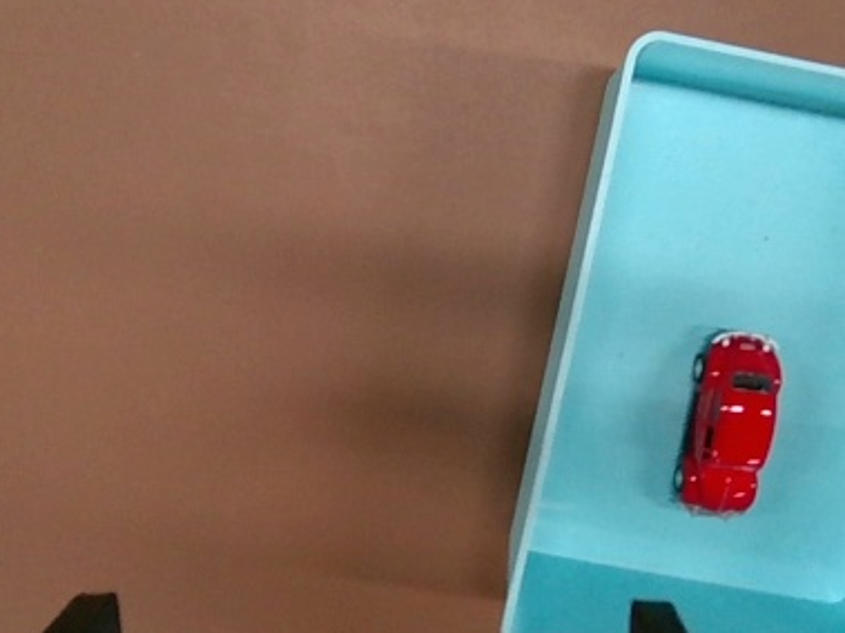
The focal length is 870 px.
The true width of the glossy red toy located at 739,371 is 44 millimetres.
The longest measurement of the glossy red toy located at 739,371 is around 101 millimetres.
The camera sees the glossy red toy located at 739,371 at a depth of 470 millimetres.
